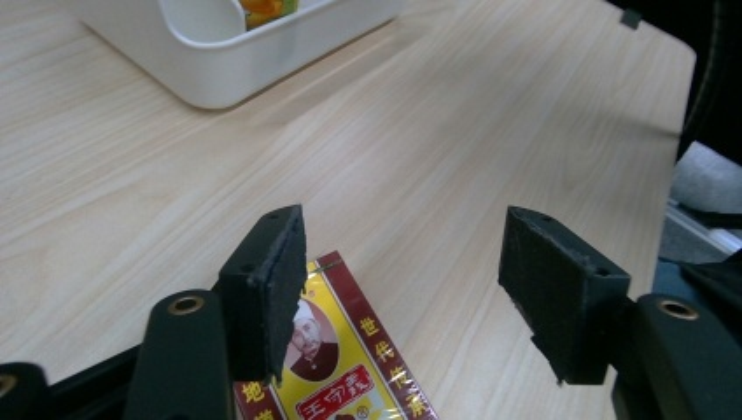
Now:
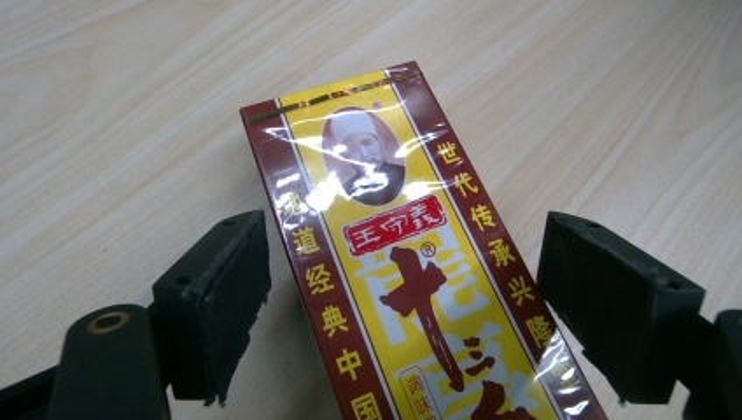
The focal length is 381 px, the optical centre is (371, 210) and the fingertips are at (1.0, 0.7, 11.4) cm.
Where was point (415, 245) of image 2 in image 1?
[352, 410]
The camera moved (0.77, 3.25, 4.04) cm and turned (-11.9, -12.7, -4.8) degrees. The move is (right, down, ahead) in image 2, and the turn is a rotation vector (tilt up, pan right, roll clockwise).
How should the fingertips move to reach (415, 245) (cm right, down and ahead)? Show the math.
In image 1: (352, 410)
Lens distortion: small
With the camera's turn undone = (352, 410) rotated by (11.9, 12.7, 4.8) degrees = (423, 320)
Disparity in y = 320 − 245 = 75 px
Pixels from centre = 320 − 210 = 110 px
Depth = (focal length × move down − pixels from centre × move ahead) / disparity = (381 × 3.25 − 110 × 4.04) / 75 = (1238.25 − 444.4) / 75 = 793.85 / 75 = 10.6 cm
Right of the camera = (x − centre x) × depth / focal length = (415 − 371) × 10.6 / 381 = 1.2 cm
Down from the camera = (y − centre y) × depth / focal length = (245 − 210) × 10.6 / 381 = 1.0 cm
Offset = (right, down, depth) − fingertips = (1.2, 1.0, 10.6) − (1.0, 0.7, 11.4) = (0.2, 0.3, -0.8) cm
Between the fingers? yes
